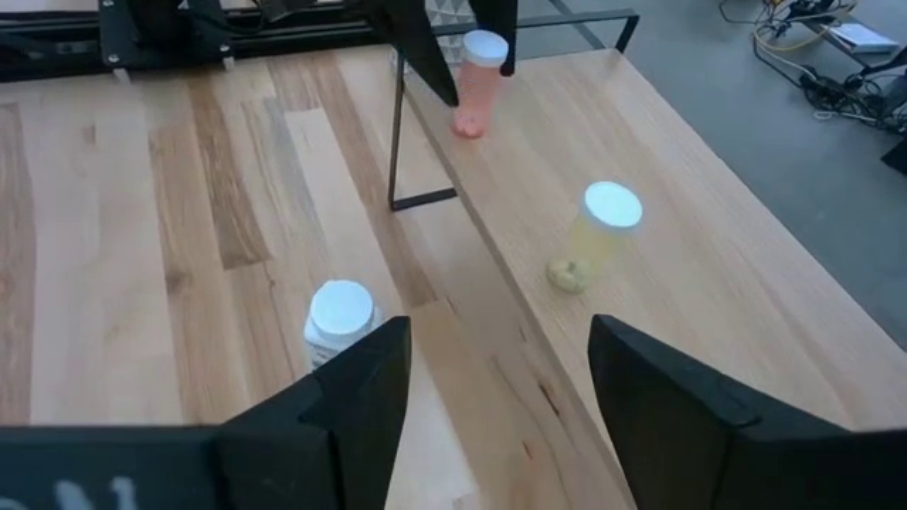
<question>How would the gripper need to translate, in its own coordinates, for its tips to touch the orange-red bottle at [481, 85]? Answer in a sentence.</question>
<answer>The TCP reaches the orange-red bottle at [481, 85] after a tool-frame translation of 0.1 cm left, 5.7 cm up and 20.0 cm forward.</answer>
<question>How far do I shift left or right to line up with the yellow bottle at [595, 234]? Answer in a sentence.</question>
<answer>With respect to the gripper tips, the lateral displacement of the yellow bottle at [595, 234] is 5.0 cm right.</answer>
<question>How much does the wrist need to advance for the fingertips to be even with the white bottle at [342, 319]? Answer in a sentence.</question>
<answer>The fingertips would draw level with the white bottle at [342, 319] after a forward move of 16.3 cm.</answer>
<question>Along the tool's pointing axis, how far past the tip is the yellow bottle at [595, 234]? Answer in a sentence.</question>
<answer>The yellow bottle at [595, 234] lies ahead of the gripper tips, along the gripper axis, by 10.8 cm.</answer>
<question>How much do the fingers need to go left or right to get in line with the white bottle at [342, 319]? Answer in a sentence.</question>
<answer>The side-to-side move that centers the gripper on the white bottle at [342, 319] is 8.8 cm left.</answer>
